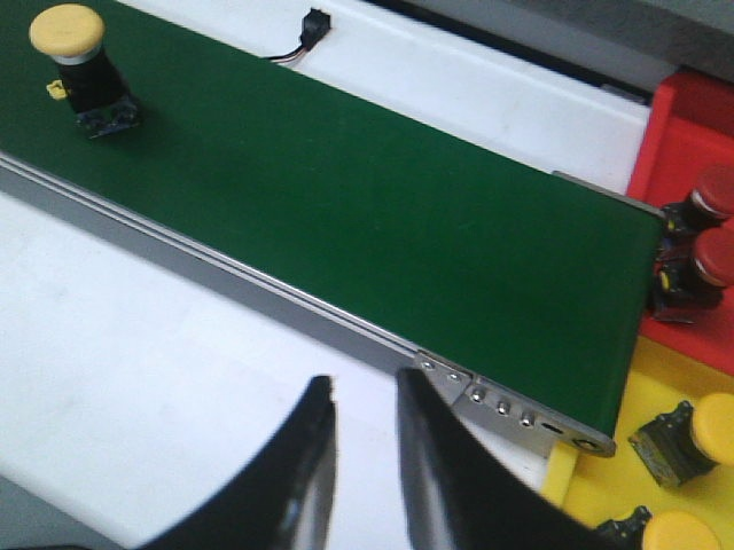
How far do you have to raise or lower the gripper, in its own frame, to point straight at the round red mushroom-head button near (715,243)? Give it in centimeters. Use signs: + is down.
+3.9
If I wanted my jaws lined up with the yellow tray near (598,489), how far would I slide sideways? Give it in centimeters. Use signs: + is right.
+13.8
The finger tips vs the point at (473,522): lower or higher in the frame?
higher
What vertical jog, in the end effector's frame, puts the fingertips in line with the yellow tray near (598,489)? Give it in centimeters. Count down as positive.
+17.9
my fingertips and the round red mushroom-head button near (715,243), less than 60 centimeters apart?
yep
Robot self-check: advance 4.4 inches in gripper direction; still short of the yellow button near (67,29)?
yep
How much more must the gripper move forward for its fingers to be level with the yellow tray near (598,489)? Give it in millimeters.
178
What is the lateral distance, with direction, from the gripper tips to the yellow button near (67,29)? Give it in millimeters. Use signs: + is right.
-168
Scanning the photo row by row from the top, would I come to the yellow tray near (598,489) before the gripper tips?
nope
